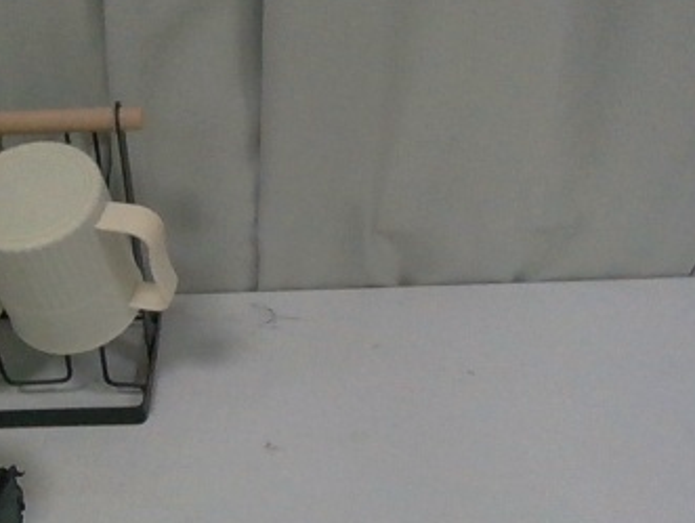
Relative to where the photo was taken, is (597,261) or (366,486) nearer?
(366,486)

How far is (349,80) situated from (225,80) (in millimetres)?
77

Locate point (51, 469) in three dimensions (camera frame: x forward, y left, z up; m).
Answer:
(0.454, 0.167, -0.117)

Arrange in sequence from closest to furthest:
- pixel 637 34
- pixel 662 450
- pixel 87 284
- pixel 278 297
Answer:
pixel 87 284
pixel 662 450
pixel 637 34
pixel 278 297

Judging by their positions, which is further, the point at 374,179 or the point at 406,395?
the point at 374,179

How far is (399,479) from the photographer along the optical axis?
0.46m

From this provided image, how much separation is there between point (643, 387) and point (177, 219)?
32.4cm

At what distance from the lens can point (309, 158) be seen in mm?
553

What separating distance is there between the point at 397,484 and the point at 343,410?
0.226 feet

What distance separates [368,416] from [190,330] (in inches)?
5.94

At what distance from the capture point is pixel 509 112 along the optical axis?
55.7cm

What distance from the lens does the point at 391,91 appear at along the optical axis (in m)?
0.54

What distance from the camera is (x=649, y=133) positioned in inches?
22.67

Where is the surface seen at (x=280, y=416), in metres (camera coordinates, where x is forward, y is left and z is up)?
(0.503, 0.041, -0.094)

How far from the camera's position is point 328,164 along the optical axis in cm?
55.9

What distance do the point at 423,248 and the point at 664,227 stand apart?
17.4 centimetres

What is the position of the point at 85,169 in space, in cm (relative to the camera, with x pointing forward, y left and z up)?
(41.8, 13.4, 4.7)

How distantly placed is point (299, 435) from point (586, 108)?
28.2cm

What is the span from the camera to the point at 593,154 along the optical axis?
0.58 metres

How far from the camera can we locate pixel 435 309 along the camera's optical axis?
2.019ft

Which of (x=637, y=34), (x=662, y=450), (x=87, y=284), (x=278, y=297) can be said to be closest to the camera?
(x=87, y=284)

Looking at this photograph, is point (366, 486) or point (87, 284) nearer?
point (87, 284)

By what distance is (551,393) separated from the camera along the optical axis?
21.11 inches
